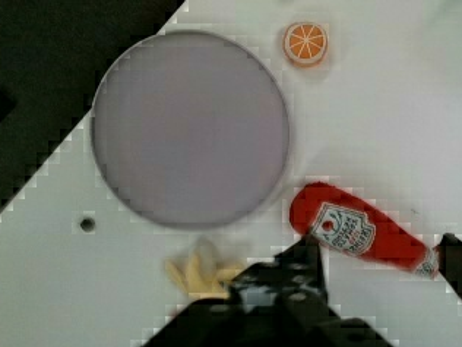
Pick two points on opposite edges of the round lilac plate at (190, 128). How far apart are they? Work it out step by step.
True span ≈ 23.6 cm
Opposite edges: (92, 130), (288, 130)
Span in pixels = 288 - 92 = 196 px
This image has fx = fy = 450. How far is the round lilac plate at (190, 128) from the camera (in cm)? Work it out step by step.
Depth = focal length · true span / span in pixels = 450 · 23.6 / 196 = 54.2 cm
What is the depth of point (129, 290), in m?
0.556
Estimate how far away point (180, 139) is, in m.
0.556
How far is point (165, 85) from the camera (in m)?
0.547
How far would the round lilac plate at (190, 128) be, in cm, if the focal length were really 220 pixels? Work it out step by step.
Depth = focal length · true span / span in pixels = 220 · 23.6 / 196 = 26.5 cm
